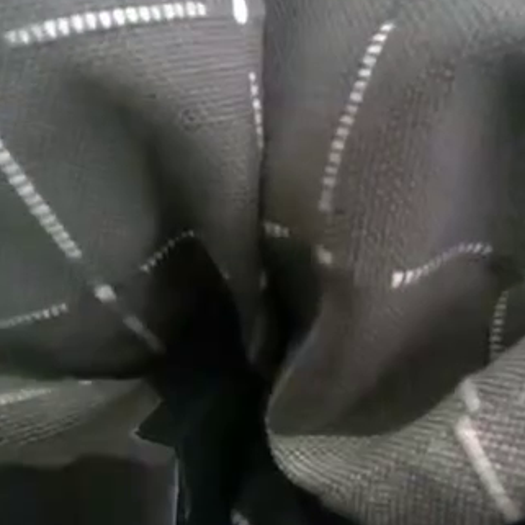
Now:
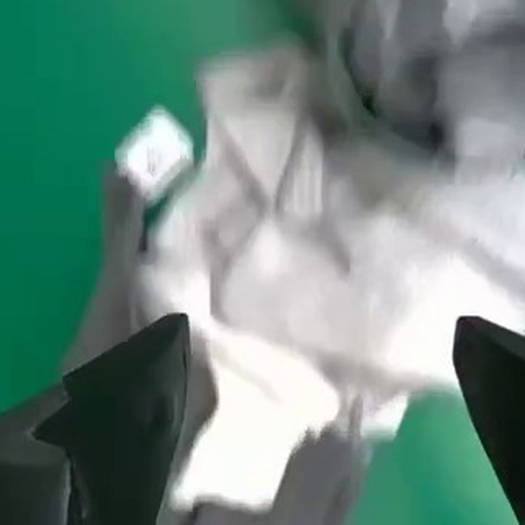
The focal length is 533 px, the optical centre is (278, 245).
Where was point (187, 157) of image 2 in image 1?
out of view
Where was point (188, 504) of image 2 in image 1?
out of view
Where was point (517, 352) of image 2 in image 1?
on the gripper
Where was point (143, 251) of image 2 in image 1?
out of view
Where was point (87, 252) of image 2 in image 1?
out of view
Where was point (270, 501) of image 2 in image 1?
out of view
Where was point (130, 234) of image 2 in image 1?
out of view
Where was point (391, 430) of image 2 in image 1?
out of view
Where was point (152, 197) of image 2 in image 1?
out of view
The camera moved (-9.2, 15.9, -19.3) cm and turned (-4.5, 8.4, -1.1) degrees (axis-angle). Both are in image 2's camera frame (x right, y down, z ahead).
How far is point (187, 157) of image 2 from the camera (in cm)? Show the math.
Same point in image 1: out of view, so can't triangulate
Depth by eye ≈ 37.0 cm
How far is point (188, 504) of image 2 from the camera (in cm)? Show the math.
Same point in image 1: out of view, so can't triangulate
Depth by eye ≈ 32.6 cm
